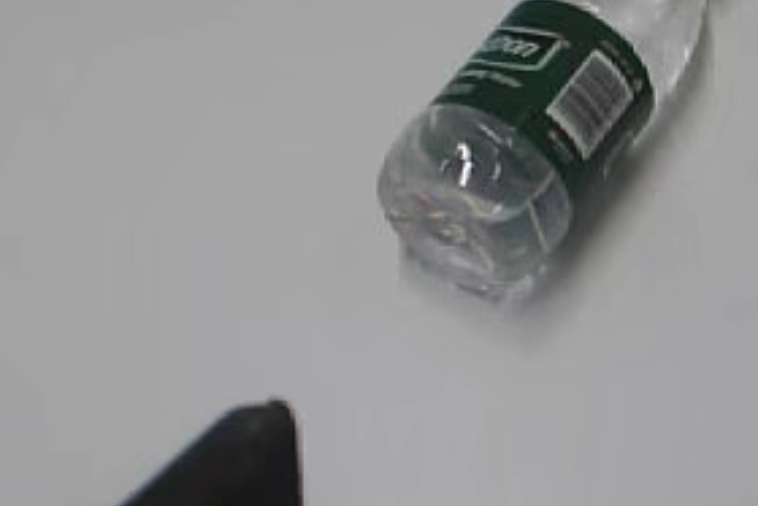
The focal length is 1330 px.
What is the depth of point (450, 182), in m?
0.391
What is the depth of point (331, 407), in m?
0.396
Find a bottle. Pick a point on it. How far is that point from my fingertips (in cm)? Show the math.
Where the fingertips would meet: pixel (594, 491), depth ≈ 12.0 cm
Bottle: pixel (488, 177), depth ≈ 38.9 cm
Forward = object depth − fingertip depth = 38.9 − 12.0 = 26.9 cm
Right of the fingertips ≈ -2.6 cm
Down from the fingertips ≈ -2.1 cm
Distance = √(forward² + right² + down²) = √(26.9² + (-2.6)² + (-2.1)²) = 27.1 cm
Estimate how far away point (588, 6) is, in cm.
42.4
